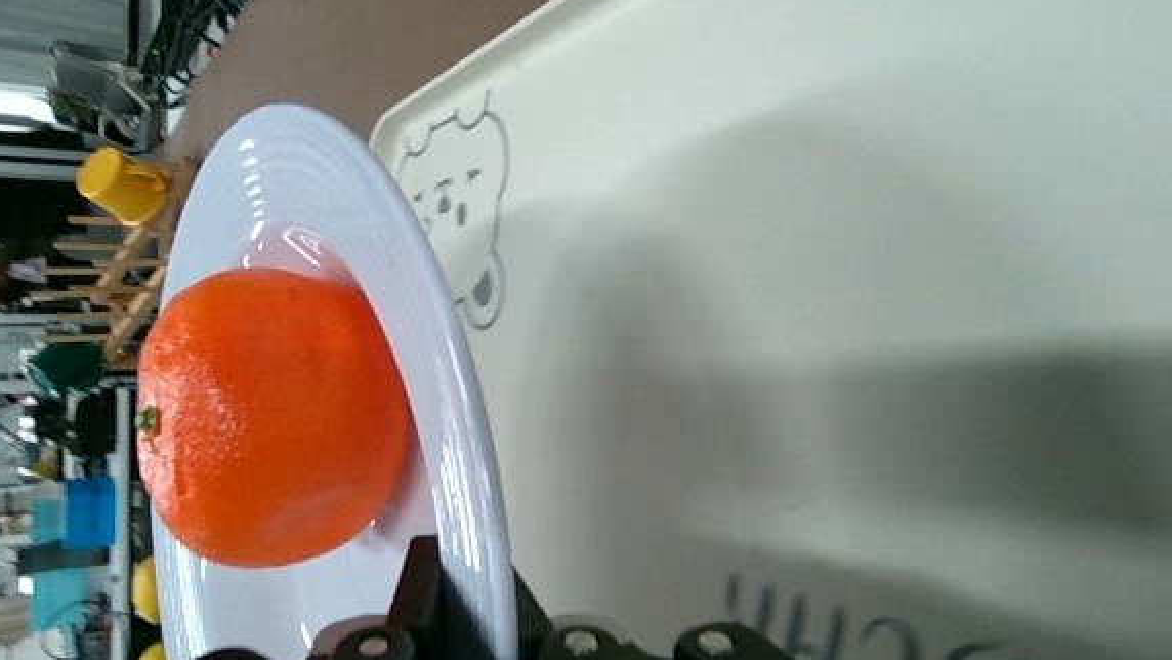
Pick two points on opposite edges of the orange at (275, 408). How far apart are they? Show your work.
True size ≈ 6.6 cm
Endpoints: (275, 269), (275, 566)
Apparent size = 566 - 269 = 297 px
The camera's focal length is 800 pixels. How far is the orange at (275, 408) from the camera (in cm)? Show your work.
Distance from the camera = focal length · true size / apparent size = 800 · 6.6 / 297 = 17.8 cm
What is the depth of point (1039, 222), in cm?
15.0
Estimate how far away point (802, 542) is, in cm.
19.5
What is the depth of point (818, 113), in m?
0.19
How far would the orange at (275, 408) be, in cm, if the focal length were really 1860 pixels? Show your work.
Distance from the camera = focal length · true size / apparent size = 1860 · 6.6 / 297 = 41.3 cm
